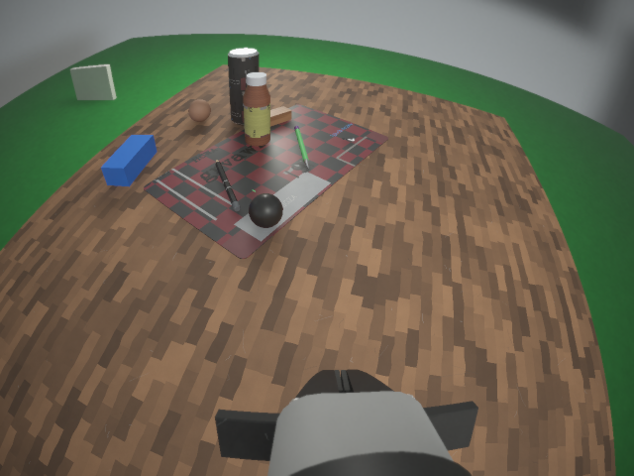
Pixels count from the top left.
The ball at (265, 210) has a depth from the camera of 35.2 centimetres.
The camera is separated from the block at (129, 160) by 41.1 centimetres.
The actual distance between the can at (238, 79) and the ball at (265, 210) is close to 28.4 centimetres.
The can at (238, 79) is at a depth of 49.2 centimetres.
The direct distance between the pen at (301, 146) and the bottle at (257, 110) works out to 9.0 centimetres.
